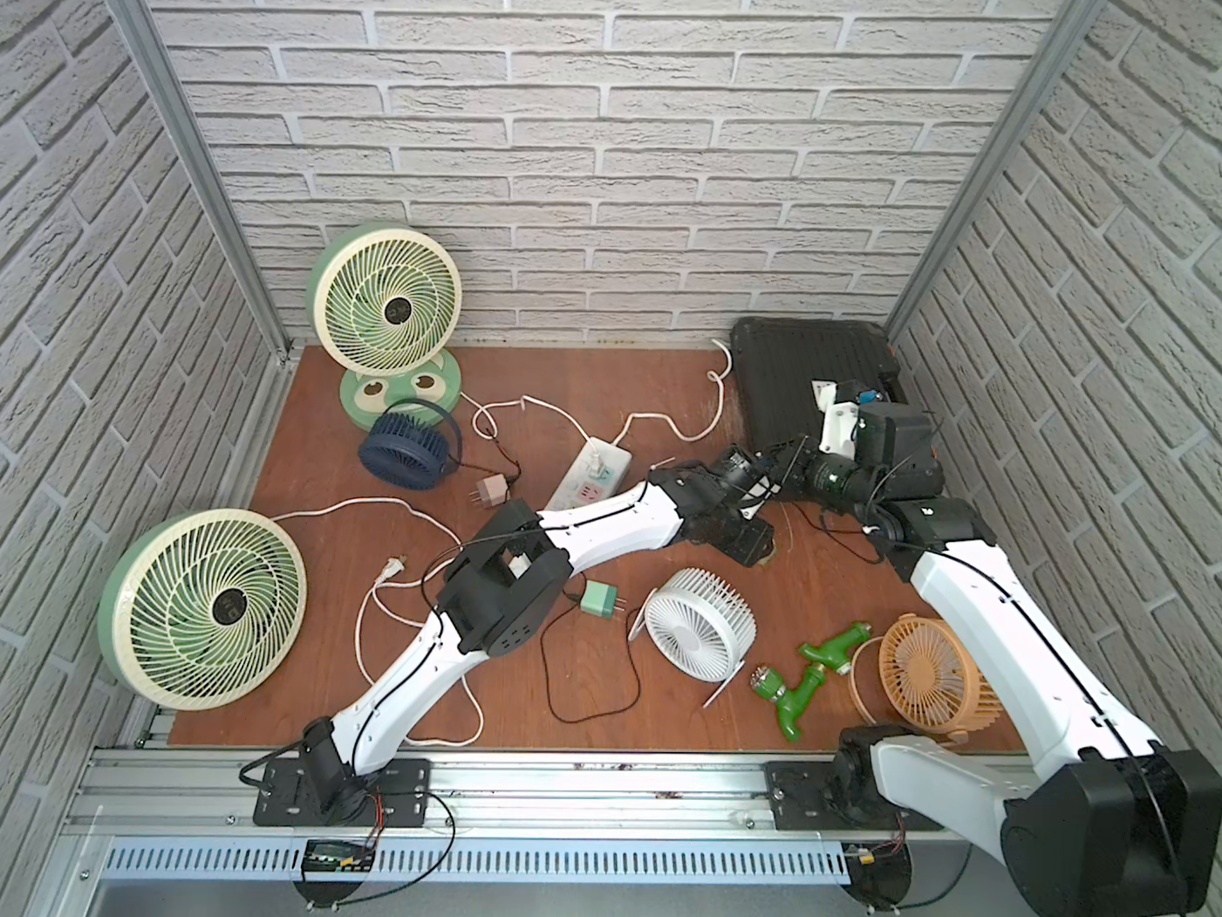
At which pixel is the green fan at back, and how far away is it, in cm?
(385, 297), 93.0 cm
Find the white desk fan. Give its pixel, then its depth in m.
(699, 625), 0.767 m
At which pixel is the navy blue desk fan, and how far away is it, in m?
(403, 449), 0.929 m
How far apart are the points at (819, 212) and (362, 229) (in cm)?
73.1
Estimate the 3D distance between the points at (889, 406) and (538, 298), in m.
0.680
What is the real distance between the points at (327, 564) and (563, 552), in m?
0.506
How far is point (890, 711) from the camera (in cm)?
80.3
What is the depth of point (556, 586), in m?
0.563
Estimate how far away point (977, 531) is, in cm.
55.1
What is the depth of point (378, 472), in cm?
100.4
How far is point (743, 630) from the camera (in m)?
0.767
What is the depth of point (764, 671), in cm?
81.4
